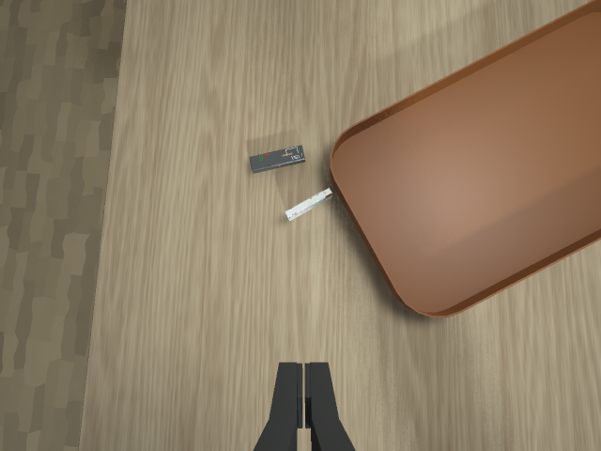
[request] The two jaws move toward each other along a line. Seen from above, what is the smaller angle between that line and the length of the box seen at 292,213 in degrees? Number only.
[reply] 28
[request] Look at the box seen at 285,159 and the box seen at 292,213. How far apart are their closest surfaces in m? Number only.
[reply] 0.04
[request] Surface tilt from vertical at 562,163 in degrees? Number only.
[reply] 90
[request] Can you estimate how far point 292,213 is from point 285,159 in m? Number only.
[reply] 0.06
